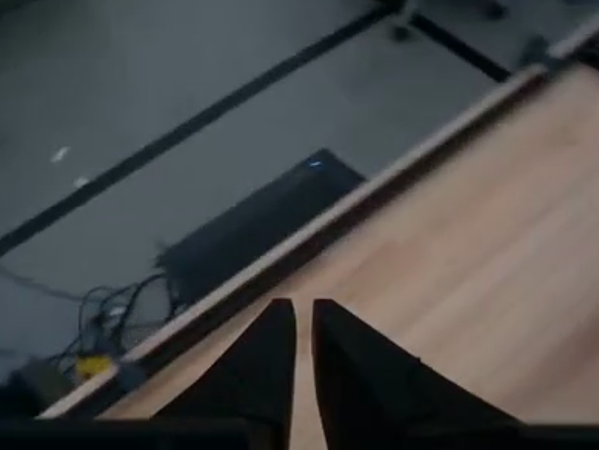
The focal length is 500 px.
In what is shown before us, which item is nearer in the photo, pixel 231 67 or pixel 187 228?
pixel 187 228

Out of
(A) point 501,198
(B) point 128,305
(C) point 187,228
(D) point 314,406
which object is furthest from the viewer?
(C) point 187,228

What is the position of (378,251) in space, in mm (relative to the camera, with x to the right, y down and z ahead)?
(95, 34, 622)

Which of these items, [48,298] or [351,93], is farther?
[351,93]

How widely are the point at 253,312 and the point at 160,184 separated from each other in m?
1.26

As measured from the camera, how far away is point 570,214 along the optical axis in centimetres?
63.8

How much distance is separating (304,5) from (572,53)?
5.331 ft

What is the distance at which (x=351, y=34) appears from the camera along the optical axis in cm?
208.4

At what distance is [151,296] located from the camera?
1.44 meters

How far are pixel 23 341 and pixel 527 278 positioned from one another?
1.45 m

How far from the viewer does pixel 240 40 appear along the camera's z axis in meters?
2.09

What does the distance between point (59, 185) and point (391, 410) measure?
6.298ft

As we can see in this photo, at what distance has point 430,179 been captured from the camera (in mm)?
673

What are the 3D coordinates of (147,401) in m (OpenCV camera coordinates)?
(-0.171, 0.197, 0.539)

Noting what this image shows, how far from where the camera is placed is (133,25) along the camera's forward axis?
2.16 meters

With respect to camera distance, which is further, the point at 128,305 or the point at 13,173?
the point at 13,173

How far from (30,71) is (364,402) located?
7.822ft

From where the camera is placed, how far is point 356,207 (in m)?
0.64

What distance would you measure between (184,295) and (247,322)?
18.39 inches

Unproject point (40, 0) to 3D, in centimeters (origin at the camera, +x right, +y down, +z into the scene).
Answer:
(-121.6, -105.4, 227.8)

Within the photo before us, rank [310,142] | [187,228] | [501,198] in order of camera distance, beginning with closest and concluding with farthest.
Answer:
1. [501,198]
2. [187,228]
3. [310,142]

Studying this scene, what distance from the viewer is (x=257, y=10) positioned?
2.18m

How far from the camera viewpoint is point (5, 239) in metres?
1.66
